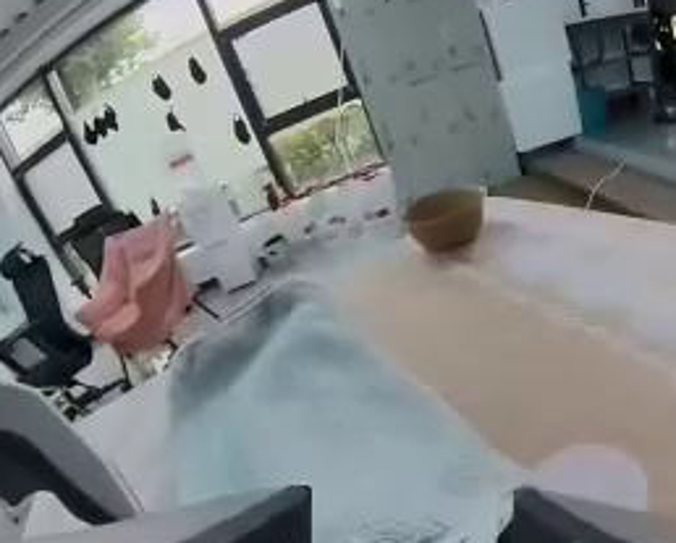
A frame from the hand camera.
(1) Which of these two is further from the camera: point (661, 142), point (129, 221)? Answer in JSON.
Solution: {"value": "point (129, 221)"}
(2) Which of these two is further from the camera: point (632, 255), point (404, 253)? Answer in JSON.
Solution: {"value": "point (404, 253)"}
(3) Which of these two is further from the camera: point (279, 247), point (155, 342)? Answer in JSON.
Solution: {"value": "point (279, 247)"}
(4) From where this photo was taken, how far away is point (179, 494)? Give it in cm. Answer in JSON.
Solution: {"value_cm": 27}
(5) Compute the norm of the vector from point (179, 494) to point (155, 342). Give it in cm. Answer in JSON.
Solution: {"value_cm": 238}
